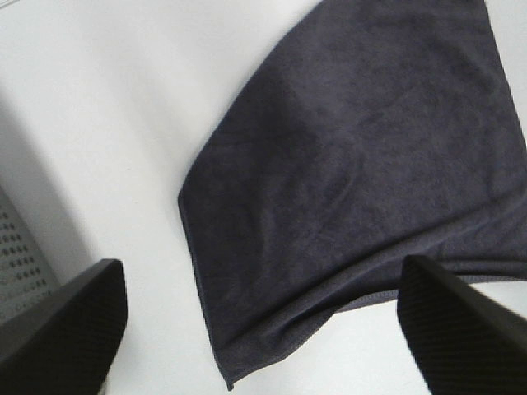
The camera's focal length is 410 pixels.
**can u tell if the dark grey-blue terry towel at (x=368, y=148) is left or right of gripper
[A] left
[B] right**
[B] right

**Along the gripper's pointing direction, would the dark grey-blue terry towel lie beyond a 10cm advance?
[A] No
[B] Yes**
[B] Yes

